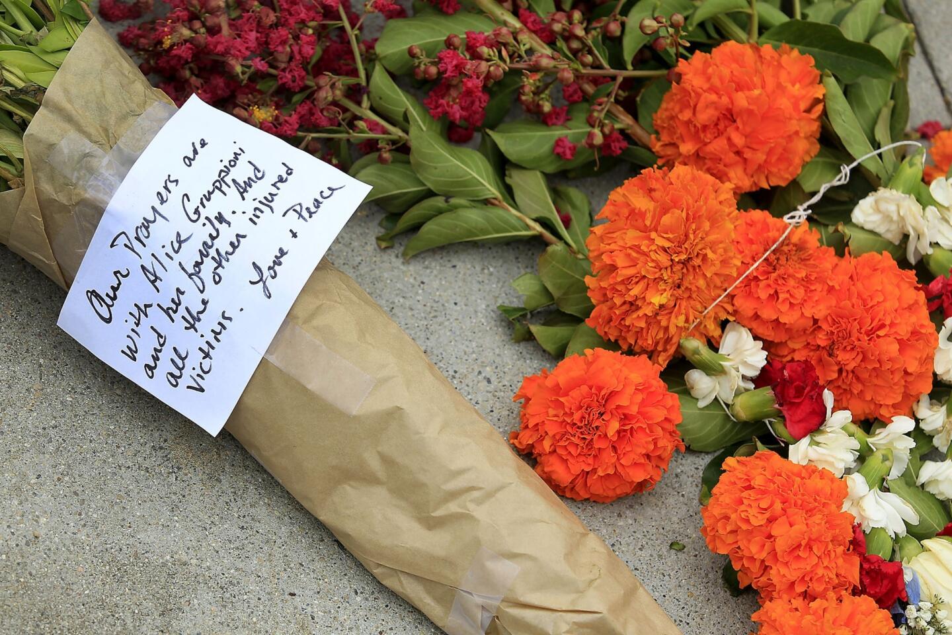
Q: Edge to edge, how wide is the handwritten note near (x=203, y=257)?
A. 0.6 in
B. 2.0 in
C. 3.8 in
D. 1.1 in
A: C. 3.8 in
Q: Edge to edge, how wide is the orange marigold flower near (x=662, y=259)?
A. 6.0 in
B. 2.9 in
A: B. 2.9 in
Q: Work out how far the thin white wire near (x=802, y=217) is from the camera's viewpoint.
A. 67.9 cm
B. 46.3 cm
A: A. 67.9 cm
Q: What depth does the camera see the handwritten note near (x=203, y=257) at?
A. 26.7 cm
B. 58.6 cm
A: B. 58.6 cm
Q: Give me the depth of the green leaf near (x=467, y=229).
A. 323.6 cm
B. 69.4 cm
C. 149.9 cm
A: B. 69.4 cm
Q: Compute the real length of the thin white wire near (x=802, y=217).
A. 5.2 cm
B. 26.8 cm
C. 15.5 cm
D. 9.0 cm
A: C. 15.5 cm
